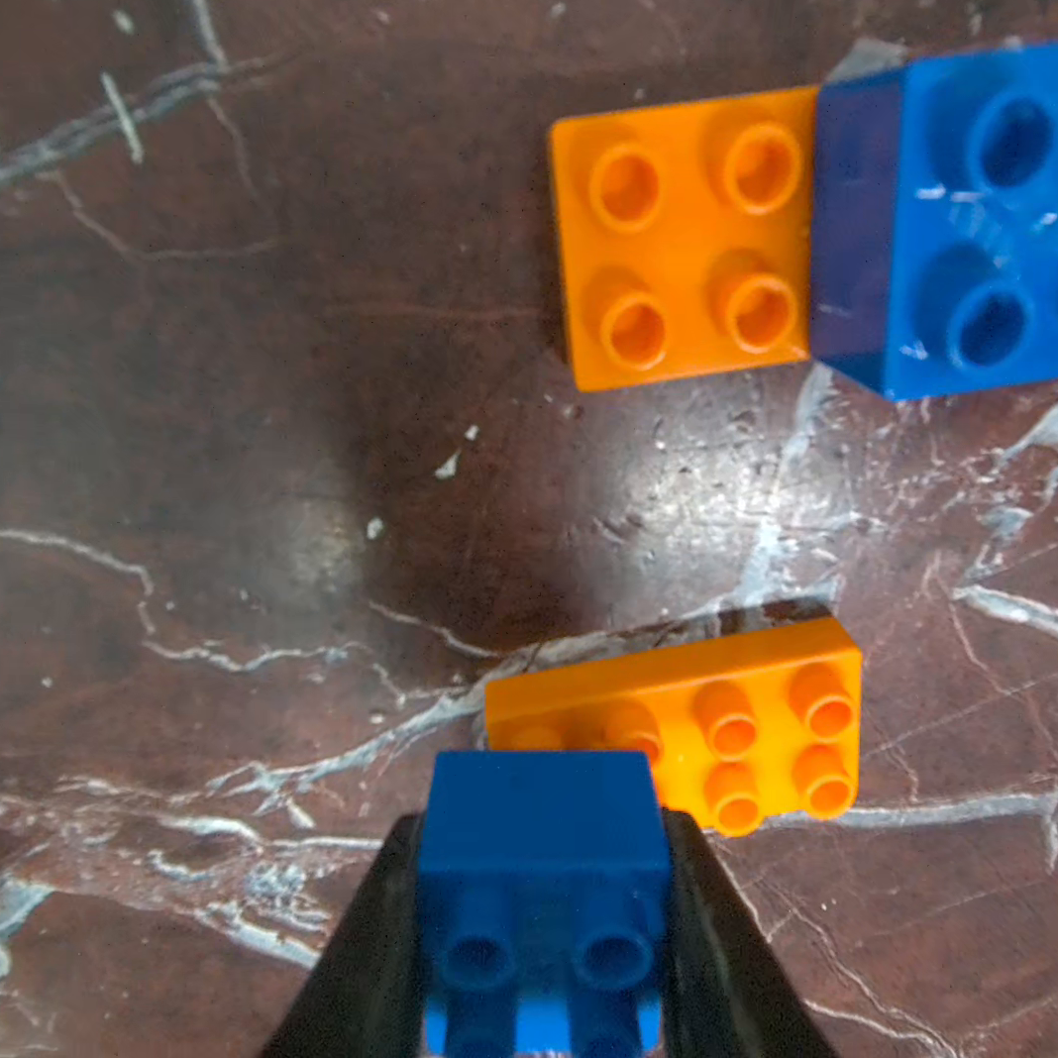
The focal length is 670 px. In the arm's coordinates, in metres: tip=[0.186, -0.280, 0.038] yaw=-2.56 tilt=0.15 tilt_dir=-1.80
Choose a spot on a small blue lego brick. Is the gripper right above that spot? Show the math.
Small blue lego brick: pixel (542, 899)
Going straight down, the gripper lands at: (538, 839)
Error right in the image: about -0.001 m
Error up in the image: about 0.006 m (measured parallel to the ground, though from here the point appears below the landing spot)
Image right, in the arm's axes = (cos(yaw), sin(yaw)) = (cos(-2.56), sin(-2.56)) = (-0.836, -0.549)
Image up, in the arm's axes = (-sin(yaw), cos(yaw)) = (0.549, -0.836)
Move = error right * image right + error up * image up = -0.001 * (-0.836, -0.549) + 0.006 * (0.549, -0.836) = (0.004, -0.004) m
Goal = tip + move = (0.186, -0.280) + (0.004, -0.004) = (0.190, -0.284) m
Distance to move = sqrt(0.004^2 + (-0.004)^2) = 0.006 m
Lined up (within 0.02 m)? 0.006 < 0.02, so yes
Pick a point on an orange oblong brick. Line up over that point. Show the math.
Orange oblong brick: pixel (733, 725)
Going straight down, the gripper lands at: (538, 839)
Error right in the image: about 0.034 m
Error up in the image: about 0.004 m
Image right, in the arm's axes = (cos(yaw), sin(yaw)) = (cos(-2.56), sin(-2.56)) = (-0.836, -0.549)
Image up, in the arm's axes = (-sin(yaw), cos(yaw)) = (0.549, -0.836)
Move = error right * image right + error up * image up = 0.034 * (-0.836, -0.549) + 0.004 * (0.549, -0.836) = (-0.026, -0.022) m
Goal = tip + move = (0.186, -0.280) + (-0.026, -0.022) = (0.160, -0.302) m
Distance to move = sqrt((-0.026)^2 + (-0.022)^2) = 0.034 m
Lined up before moving (within 0.02 m)? 0.034 >= 0.02, so no
